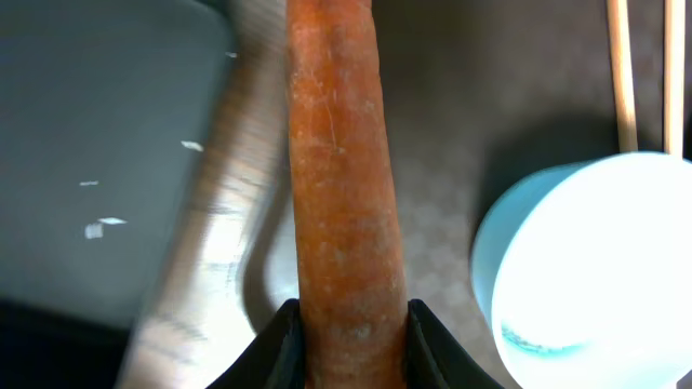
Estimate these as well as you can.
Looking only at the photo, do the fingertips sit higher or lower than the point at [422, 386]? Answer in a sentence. The fingertips are higher in the photo.
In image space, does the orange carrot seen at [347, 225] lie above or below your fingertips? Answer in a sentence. In the photo, the orange carrot seen at [347, 225] is above the fingertips.
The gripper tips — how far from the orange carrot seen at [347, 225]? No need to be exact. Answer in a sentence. The orange carrot seen at [347, 225] sits 3 centimeters from the gripper's fingertips.
